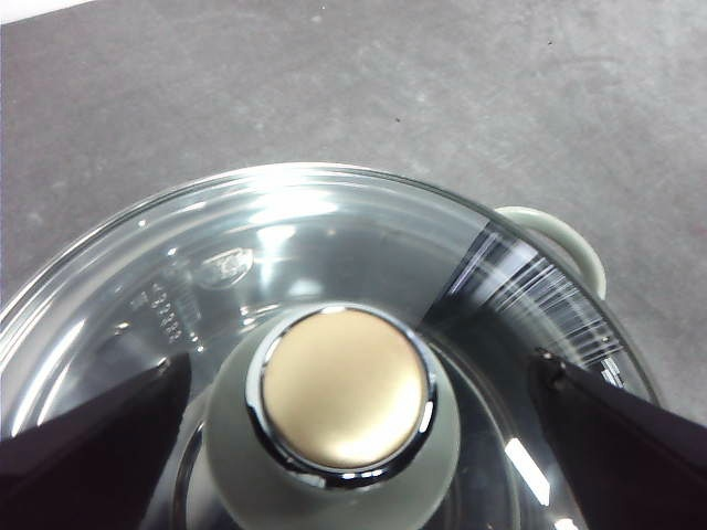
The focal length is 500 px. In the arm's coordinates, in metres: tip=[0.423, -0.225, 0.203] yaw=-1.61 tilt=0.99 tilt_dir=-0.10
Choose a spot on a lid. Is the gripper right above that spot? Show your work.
Lid: at (200, 271)
Spot straight below the gripper: (361, 366)
Gap right in the picture ≈ -0.065 m
Gap up in the picture ≈ 0.072 m
Picture right, in the arm's axes = (cos(yaw), sin(yaw)) = (cos(-1.61), sin(-1.61)) = (-0.039, -0.999)
Picture up, in the arm's axes = (-sin(yaw), cos(yaw)) = (0.999, -0.039)
Move = gap right · picture right + gap up · picture up = -0.065 · (-0.039, -0.999) + 0.072 · (0.999, -0.039) = (0.074, 0.062) m
Target = tip + move = (0.423, -0.225) + (0.074, 0.062) = (0.497, -0.163) m
Distance to move = √(0.074² + 0.062²) = 0.097 m
Lined up (within 0.02 m)? 0.097 ≥ 0.02, so no
